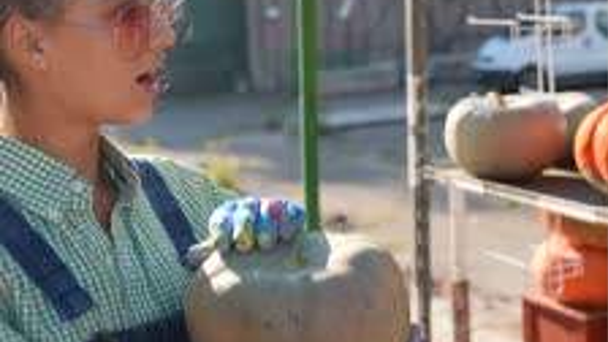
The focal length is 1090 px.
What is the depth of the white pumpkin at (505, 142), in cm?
299.2
